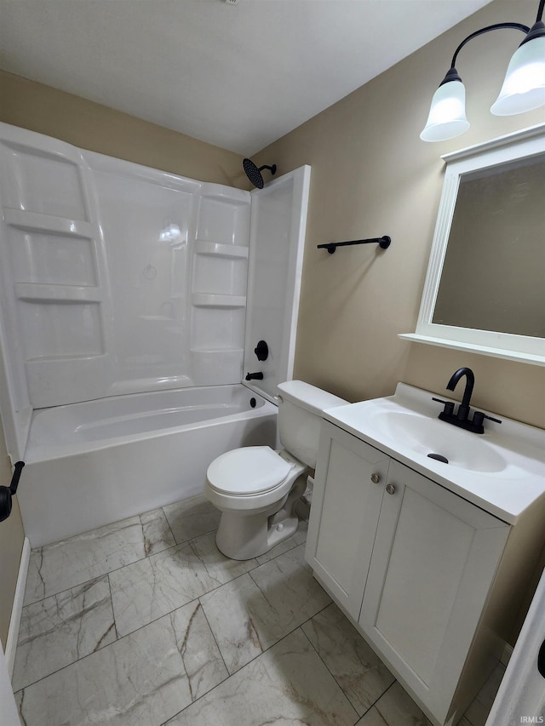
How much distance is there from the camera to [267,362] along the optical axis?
228cm

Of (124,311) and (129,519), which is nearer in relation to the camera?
(129,519)

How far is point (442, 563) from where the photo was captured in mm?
774

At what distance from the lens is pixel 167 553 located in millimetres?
1446

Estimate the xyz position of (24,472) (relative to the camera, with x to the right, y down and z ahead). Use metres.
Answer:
(-1.13, 0.50, 1.33)

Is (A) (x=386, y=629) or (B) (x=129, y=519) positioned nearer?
(A) (x=386, y=629)

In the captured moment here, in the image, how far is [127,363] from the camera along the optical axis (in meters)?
2.18

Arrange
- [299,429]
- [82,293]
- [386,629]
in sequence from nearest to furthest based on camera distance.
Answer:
1. [386,629]
2. [299,429]
3. [82,293]

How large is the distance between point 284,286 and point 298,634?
71.3 inches

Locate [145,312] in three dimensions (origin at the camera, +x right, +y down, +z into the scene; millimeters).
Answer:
(-941, -371, 2160)

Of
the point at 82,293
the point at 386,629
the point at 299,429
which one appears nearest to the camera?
the point at 386,629

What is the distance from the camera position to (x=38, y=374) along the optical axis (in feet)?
6.06

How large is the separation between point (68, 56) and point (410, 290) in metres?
1.96

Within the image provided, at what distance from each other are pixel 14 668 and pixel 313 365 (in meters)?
1.76

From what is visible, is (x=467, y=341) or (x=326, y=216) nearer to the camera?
(x=467, y=341)

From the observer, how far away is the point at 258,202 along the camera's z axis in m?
2.25

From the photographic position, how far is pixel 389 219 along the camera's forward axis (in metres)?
1.35

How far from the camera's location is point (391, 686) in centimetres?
102

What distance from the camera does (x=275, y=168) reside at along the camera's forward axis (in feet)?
6.67

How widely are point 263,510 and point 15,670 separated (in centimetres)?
98

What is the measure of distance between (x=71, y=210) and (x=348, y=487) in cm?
217

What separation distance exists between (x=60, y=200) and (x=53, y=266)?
1.28 ft

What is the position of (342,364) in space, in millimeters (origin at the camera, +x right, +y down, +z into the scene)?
(396, 10, 1648)
